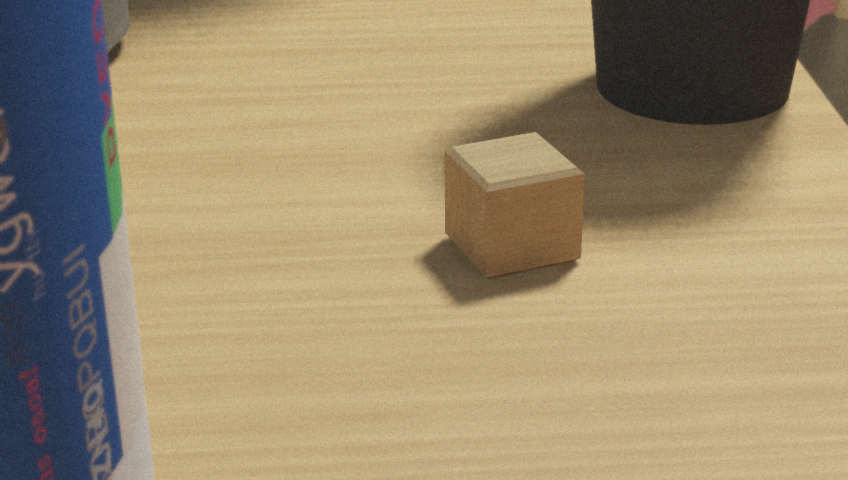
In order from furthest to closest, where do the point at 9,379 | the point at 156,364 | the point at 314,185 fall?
the point at 314,185, the point at 156,364, the point at 9,379

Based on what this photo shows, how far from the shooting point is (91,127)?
179 mm

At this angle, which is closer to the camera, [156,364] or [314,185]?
[156,364]

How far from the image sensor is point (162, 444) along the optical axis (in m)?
0.269

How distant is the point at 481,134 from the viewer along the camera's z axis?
15.18 inches

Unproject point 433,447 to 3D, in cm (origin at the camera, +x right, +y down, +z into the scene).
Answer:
(0.2, 3.6, 26.7)

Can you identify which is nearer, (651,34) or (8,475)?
(8,475)

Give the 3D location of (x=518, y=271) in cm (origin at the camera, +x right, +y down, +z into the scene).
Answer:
(2.0, 0.7, 32.1)

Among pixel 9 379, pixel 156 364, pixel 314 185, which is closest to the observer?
pixel 9 379

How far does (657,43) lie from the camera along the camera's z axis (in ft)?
1.249

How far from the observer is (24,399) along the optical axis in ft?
0.573

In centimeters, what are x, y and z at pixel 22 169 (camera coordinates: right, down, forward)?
(-4.3, -0.8, 16.6)

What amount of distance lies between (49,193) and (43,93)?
0.45 inches

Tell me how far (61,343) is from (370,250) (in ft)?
0.514

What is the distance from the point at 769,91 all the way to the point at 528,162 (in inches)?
3.90

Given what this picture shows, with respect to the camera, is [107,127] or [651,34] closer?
[107,127]

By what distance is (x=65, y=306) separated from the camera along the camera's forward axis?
178mm

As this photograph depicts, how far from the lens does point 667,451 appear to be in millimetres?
266

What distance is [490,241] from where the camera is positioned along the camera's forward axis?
315mm

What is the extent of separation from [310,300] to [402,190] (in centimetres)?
5.4

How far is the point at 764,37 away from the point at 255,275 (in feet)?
0.469

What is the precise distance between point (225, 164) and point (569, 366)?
0.118 meters

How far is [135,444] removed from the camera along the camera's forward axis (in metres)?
0.203
